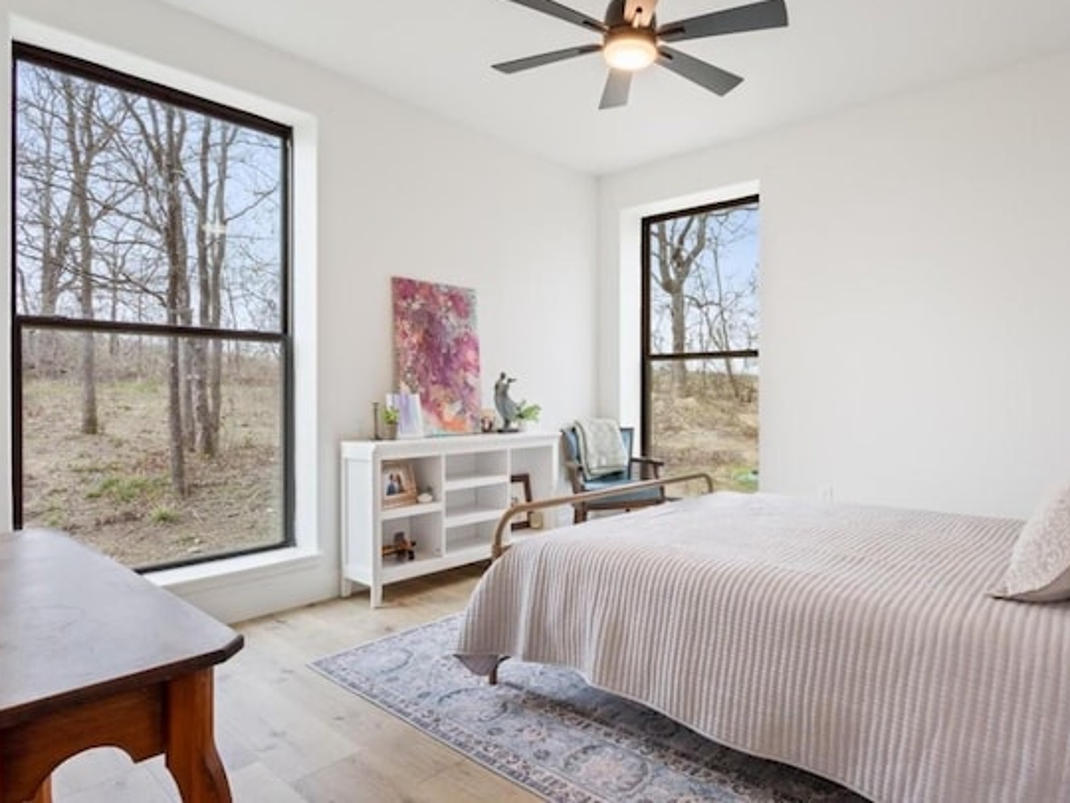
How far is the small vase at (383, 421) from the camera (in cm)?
377.7
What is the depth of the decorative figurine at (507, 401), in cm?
436.7
